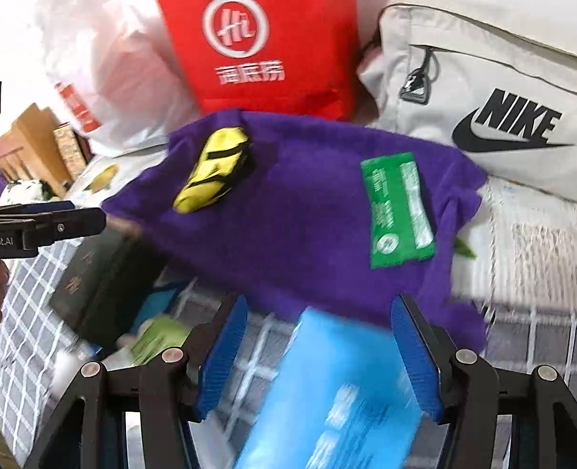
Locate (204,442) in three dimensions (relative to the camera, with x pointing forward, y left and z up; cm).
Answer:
(18.3, 7.0, -16.3)

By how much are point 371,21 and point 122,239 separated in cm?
39.9

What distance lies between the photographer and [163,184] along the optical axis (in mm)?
338

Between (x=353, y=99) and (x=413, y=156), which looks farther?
(x=353, y=99)

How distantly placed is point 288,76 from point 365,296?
258 millimetres

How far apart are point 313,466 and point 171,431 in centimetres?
11.0

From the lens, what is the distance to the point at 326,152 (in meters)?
0.328

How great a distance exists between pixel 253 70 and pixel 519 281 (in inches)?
14.46

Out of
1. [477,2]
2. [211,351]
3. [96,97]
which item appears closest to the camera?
[211,351]

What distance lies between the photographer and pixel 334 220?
0.273m

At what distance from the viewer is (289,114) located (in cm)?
34.1

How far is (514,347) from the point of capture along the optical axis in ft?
0.528

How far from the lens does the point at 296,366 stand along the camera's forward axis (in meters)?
0.156

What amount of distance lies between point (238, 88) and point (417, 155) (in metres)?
0.241

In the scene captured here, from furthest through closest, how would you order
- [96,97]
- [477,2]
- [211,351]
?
[96,97]
[477,2]
[211,351]

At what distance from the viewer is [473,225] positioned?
0.783 feet

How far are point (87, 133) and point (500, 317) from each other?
1.952 feet

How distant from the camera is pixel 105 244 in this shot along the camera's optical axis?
24.2 centimetres

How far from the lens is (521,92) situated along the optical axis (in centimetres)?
19.1

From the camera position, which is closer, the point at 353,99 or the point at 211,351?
the point at 211,351

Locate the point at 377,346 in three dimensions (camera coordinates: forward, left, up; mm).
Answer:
(149, -48, -63)

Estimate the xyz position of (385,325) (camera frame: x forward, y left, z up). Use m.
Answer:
(0.200, -0.070, -0.067)
